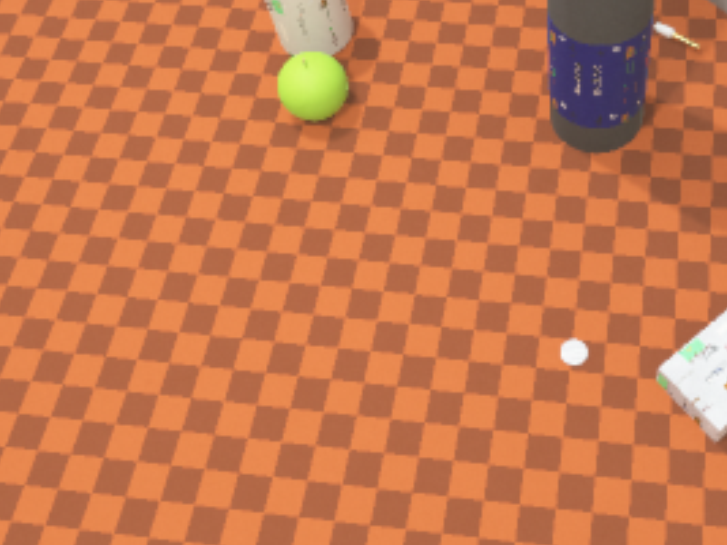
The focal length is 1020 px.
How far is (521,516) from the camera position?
0.786m

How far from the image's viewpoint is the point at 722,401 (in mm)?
766

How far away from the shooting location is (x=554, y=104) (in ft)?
2.958

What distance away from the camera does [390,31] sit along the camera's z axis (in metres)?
1.027
